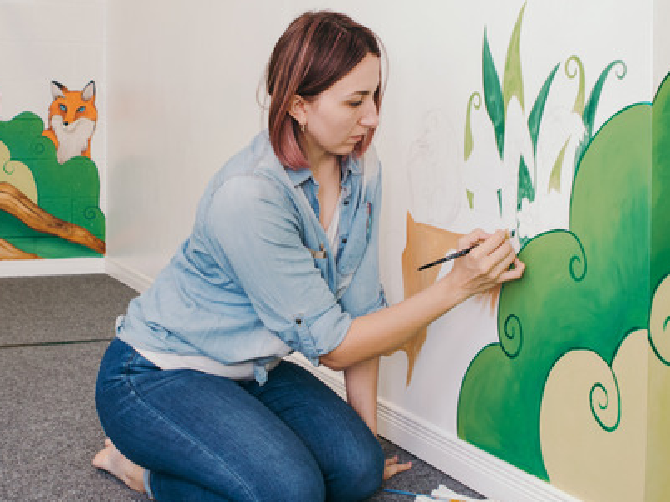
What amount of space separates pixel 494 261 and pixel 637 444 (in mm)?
383

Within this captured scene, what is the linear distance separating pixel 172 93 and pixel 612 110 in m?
2.57

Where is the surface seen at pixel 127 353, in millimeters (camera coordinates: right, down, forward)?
(-412, 203, 1822)

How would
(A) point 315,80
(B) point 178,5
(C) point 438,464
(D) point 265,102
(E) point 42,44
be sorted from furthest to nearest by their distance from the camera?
(E) point 42,44
(B) point 178,5
(D) point 265,102
(C) point 438,464
(A) point 315,80

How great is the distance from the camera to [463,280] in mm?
1688

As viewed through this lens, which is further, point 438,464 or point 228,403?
point 438,464

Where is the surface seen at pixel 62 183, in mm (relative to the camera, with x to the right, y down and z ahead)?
(-1466, -362, 4899)

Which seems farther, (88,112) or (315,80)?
(88,112)

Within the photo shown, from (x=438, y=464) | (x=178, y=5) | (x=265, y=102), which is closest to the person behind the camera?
(x=438, y=464)

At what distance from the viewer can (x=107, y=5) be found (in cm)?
488

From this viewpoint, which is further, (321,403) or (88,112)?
(88,112)

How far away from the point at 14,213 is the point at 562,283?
3.73 m

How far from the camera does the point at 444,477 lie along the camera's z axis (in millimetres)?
2057

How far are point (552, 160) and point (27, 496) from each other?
1.23 metres

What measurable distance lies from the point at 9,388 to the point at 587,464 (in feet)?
5.58

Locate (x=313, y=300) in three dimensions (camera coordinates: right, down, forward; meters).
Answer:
(-0.04, 0.09, 1.66)

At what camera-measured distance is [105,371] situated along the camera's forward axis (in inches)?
71.9

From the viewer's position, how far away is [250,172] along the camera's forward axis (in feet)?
5.45

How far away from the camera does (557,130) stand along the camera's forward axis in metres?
1.74

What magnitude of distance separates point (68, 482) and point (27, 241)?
10.3 feet

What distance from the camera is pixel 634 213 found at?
1.59 meters

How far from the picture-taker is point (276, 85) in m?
1.67

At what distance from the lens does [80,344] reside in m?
3.26
